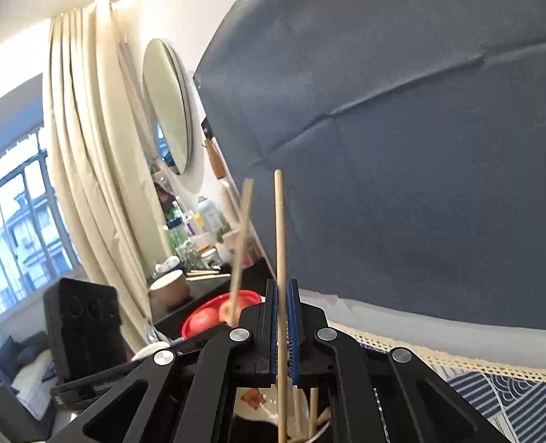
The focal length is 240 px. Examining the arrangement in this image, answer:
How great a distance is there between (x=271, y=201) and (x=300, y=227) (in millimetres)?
88

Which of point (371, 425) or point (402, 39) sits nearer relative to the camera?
point (371, 425)

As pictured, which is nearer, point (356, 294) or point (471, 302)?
point (471, 302)

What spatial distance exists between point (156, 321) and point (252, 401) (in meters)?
0.462

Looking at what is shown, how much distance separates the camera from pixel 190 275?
80.4cm

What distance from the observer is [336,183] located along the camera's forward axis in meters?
0.339

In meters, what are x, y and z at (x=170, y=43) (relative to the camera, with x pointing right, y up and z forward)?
(-0.336, 0.586, 0.589)

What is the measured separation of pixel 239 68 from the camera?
393 millimetres

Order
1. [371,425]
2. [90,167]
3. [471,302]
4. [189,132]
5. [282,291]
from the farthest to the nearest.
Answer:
1. [90,167]
2. [189,132]
3. [471,302]
4. [282,291]
5. [371,425]

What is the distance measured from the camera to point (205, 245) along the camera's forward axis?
840 mm

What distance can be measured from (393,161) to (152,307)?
710 mm

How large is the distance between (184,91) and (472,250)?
77.4 cm

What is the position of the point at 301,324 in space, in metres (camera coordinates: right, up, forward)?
(0.011, -0.039, 0.087)

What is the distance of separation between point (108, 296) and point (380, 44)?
0.377 meters

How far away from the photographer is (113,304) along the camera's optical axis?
0.631ft

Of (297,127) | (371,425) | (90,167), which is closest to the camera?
(371,425)

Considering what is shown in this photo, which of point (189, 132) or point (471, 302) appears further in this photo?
point (189, 132)

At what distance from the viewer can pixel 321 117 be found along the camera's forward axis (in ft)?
1.003

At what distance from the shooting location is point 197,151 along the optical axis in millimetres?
739

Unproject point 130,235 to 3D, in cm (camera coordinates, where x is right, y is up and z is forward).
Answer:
(-64.5, -6.0, 97.1)

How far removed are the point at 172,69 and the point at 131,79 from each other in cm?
74.7

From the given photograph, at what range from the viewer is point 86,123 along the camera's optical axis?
0.854 meters

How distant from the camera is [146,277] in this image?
1016 mm
